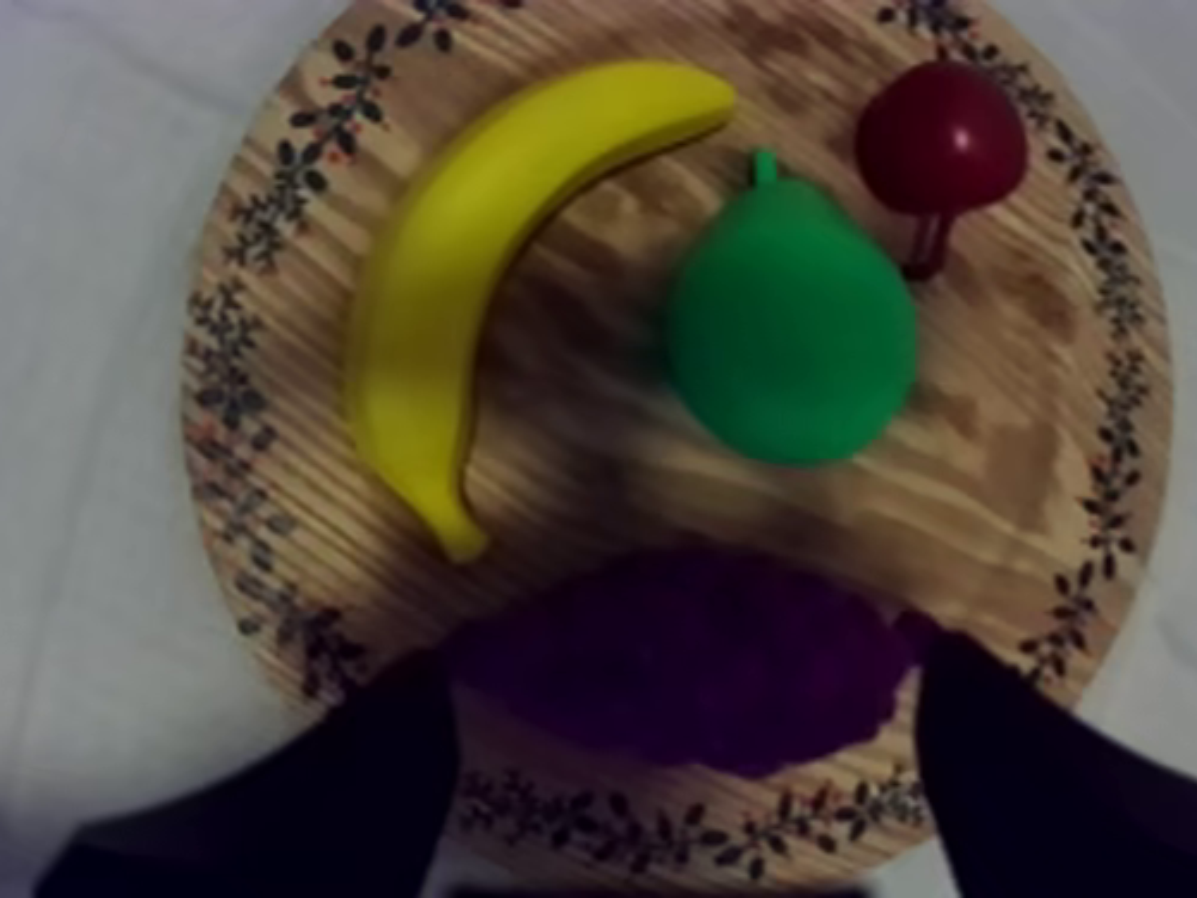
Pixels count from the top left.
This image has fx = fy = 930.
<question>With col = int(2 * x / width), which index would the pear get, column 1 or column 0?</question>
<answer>Column 1</answer>
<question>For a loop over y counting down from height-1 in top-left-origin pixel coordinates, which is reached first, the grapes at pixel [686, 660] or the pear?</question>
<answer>The grapes</answer>
